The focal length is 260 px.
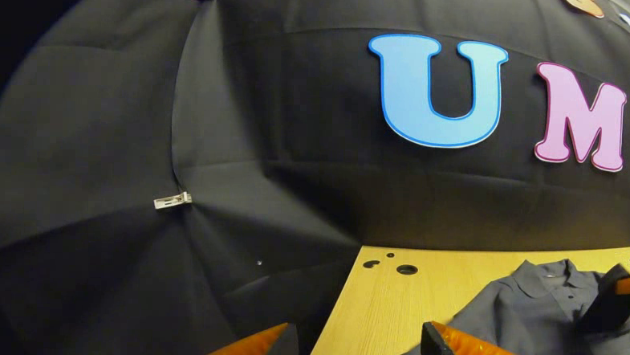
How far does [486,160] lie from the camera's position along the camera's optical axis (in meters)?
0.515

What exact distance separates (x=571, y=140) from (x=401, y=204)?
523 millimetres

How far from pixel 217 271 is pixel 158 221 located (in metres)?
0.223

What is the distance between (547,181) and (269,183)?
2.464 ft

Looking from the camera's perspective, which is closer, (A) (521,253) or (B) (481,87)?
(B) (481,87)

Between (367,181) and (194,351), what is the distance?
2.204 feet

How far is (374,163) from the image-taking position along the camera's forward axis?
23.87 inches

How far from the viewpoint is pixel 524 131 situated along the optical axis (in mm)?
460

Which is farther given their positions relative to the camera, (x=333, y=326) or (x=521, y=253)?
(x=521, y=253)

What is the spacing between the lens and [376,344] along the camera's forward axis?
327 millimetres

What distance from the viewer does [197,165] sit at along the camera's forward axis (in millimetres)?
607

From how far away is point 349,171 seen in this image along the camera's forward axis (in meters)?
0.631

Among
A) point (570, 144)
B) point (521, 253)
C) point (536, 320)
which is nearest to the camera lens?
point (536, 320)

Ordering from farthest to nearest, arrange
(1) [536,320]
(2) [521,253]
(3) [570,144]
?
1. (2) [521,253]
2. (3) [570,144]
3. (1) [536,320]

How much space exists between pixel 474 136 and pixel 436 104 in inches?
4.79

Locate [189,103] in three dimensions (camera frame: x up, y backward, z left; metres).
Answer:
(0.227, -0.591, 0.333)

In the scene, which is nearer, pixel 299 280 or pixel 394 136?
pixel 394 136

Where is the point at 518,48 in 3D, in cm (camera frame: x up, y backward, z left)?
(39.8, -41.0, -46.7)

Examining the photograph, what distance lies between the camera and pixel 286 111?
62.6 centimetres

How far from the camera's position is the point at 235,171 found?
65.3cm

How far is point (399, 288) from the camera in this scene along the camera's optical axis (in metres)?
0.494

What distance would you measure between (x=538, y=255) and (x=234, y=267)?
895 millimetres

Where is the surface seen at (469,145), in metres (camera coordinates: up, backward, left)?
(0.095, -0.513, -0.347)
